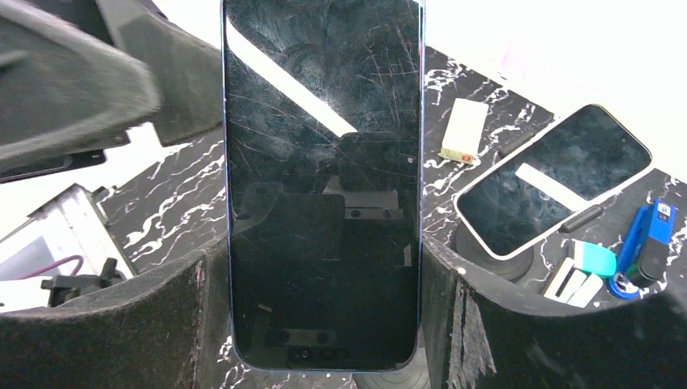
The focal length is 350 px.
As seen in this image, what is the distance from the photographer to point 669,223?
0.462 metres

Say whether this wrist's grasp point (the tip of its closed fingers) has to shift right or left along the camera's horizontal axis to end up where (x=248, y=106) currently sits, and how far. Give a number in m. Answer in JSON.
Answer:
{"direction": "left", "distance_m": 0.025}

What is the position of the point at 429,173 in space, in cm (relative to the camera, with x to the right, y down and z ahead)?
(14.4, -4.2, 59.1)

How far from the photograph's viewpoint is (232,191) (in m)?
0.125

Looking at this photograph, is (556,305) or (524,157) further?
(524,157)

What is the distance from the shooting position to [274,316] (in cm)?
12.9

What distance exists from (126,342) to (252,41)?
9.6cm

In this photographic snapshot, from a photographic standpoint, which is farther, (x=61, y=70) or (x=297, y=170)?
(x=297, y=170)

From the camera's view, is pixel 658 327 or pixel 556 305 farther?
pixel 556 305

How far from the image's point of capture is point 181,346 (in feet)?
0.302

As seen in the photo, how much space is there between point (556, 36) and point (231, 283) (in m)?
0.636

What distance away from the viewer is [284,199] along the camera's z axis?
0.407 feet

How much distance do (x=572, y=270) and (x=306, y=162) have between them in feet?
1.585

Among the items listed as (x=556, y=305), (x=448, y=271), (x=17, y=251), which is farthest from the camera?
(x=17, y=251)

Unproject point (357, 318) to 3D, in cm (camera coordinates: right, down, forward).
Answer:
(0.5, 4.4, 12.9)

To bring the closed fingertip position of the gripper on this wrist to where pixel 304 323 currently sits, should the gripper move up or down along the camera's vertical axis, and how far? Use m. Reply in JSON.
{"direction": "down", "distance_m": 0.029}

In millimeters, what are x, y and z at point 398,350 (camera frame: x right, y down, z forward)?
(20, 56, 129)

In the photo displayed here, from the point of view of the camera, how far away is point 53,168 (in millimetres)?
139

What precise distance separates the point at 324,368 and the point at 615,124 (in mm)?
305

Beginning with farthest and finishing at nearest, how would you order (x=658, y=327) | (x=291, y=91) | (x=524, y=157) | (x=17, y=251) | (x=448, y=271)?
1. (x=17, y=251)
2. (x=524, y=157)
3. (x=291, y=91)
4. (x=448, y=271)
5. (x=658, y=327)

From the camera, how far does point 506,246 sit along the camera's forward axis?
0.315m

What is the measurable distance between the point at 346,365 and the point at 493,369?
71 mm

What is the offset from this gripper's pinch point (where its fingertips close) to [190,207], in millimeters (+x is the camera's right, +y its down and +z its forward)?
(-260, -2, 462)

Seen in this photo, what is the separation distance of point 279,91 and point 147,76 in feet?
0.140

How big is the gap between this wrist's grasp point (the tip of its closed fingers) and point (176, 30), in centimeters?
12.4

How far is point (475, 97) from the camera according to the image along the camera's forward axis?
0.661 m

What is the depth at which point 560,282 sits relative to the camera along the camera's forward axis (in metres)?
0.452
